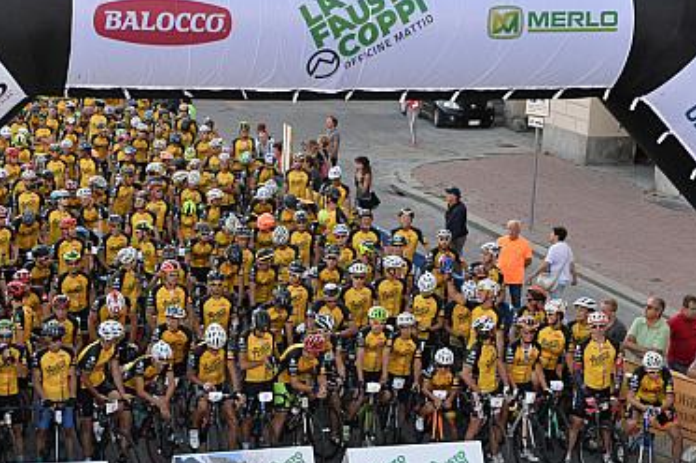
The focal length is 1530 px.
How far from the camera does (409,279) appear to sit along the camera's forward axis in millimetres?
18912

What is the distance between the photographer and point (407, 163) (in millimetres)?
36620

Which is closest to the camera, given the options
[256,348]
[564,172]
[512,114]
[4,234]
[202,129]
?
[256,348]

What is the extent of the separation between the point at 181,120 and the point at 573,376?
46.3 ft

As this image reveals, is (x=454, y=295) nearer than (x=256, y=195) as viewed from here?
Yes

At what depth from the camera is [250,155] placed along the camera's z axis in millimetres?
26090

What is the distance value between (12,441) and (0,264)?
12.9 feet

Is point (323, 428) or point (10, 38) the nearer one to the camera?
point (10, 38)

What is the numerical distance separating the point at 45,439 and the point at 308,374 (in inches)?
112

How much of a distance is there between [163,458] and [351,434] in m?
2.14

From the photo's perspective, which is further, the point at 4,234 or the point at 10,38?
the point at 4,234

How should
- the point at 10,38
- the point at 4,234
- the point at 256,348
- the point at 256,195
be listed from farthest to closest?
the point at 256,195 → the point at 4,234 → the point at 256,348 → the point at 10,38

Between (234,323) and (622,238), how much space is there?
11.1 m

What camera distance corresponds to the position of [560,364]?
54.6ft

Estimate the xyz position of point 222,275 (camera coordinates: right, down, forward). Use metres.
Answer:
(-1.51, 0.53, 18.54)

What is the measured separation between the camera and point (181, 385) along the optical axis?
16.3m

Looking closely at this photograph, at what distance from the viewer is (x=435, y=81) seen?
1343 centimetres

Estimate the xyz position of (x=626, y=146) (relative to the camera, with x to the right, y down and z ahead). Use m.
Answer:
(6.52, -1.99, 36.54)

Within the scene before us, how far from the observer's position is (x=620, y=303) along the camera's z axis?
24.1m

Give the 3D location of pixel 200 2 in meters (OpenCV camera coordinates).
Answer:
(-1.20, -1.85, 12.48)

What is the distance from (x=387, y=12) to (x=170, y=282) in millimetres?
5127

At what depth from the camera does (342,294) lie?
18.1 metres

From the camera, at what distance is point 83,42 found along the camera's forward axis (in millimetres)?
12102
